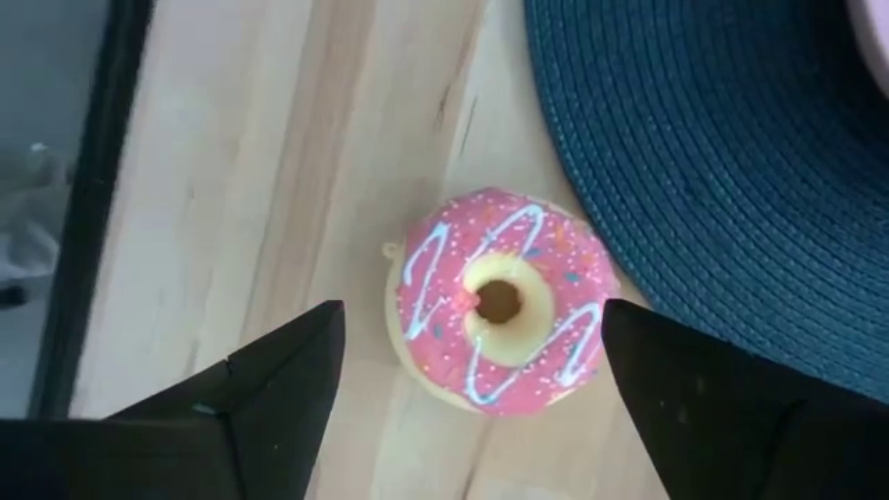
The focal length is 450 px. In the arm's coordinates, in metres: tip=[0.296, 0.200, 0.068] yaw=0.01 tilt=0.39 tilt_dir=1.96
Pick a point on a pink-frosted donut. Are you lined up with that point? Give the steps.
Pink-frosted donut: at (496, 302)
Spot straight below the gripper: (494, 298)
Error right in the image: about 0.001 m
Error up in the image: about -0.002 m
Image right, in the arm's axes = (cos(yaw), sin(yaw)) = (cos(0.01), sin(0.01)) = (1.000, 0.010)
Image up, in the arm's axes = (-sin(yaw), cos(yaw)) = (-0.010, 1.000)
Move = error right * image right + error up * image up = 0.001 * (1.000, 0.010) + (-0.002) * (-0.010, 1.000) = (0.001, -0.002) m
Target = tip + move = (0.296, 0.200) + (0.001, -0.002) = (0.297, 0.198) m
Distance to move = sqrt(0.001^2 + (-0.002)^2) = 0.002 m
Lined up (within 0.02 m)? 0.002 < 0.02, so yes
